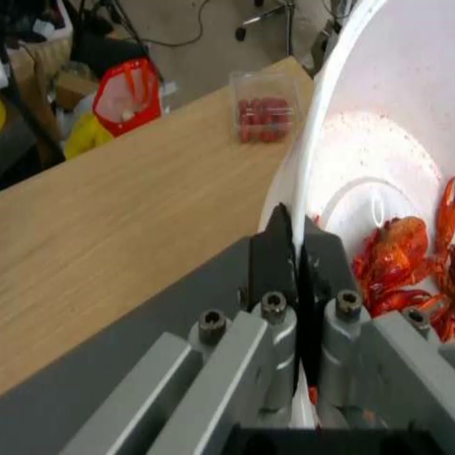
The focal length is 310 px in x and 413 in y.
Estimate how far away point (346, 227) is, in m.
0.215
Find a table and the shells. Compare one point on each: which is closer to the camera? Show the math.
Table: at (117, 190), depth: about 51.8 cm
Shells: at (430, 274), depth: about 22.2 cm
Depths: 22.2 < 51.8
Closer: shells
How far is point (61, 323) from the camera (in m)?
0.423
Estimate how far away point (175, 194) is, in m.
0.525
